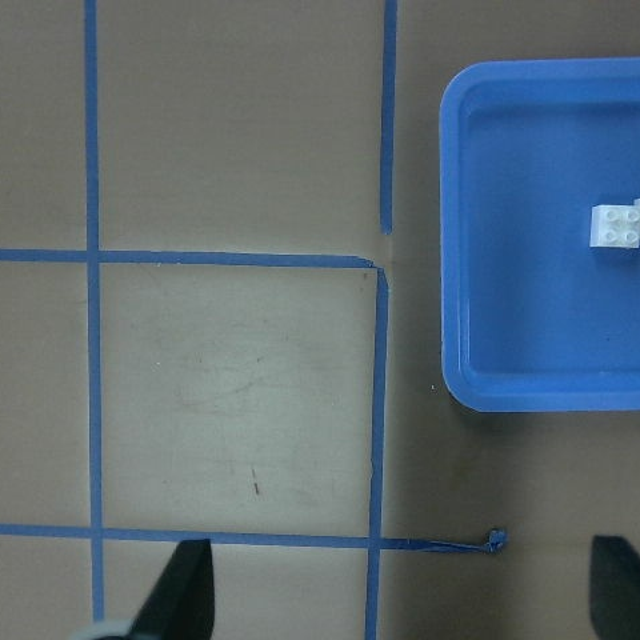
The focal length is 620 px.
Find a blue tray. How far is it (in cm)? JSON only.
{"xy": [556, 323], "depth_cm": 50.4}
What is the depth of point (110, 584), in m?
0.538
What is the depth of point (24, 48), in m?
0.494
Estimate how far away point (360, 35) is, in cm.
48.6
